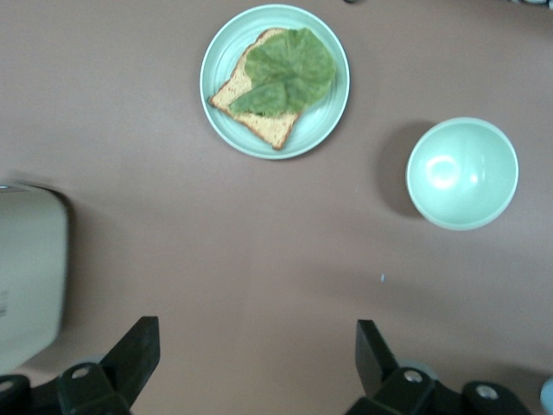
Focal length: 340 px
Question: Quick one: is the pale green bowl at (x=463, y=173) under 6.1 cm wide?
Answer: No

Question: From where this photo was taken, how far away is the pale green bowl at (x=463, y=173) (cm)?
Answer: Approx. 45 cm

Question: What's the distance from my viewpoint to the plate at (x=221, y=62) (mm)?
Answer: Approx. 456 mm

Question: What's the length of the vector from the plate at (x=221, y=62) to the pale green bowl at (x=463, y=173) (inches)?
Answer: Approx. 14 in

